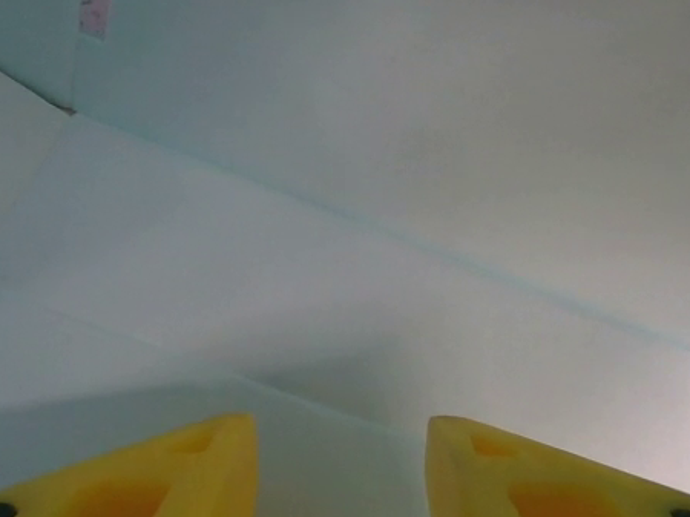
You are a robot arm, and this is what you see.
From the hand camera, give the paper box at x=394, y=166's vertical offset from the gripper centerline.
Up by 2.8 cm.
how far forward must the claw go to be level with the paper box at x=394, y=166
Around 4.6 cm.
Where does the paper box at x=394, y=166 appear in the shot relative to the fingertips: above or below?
Above.
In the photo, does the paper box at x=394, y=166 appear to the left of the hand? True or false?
False.
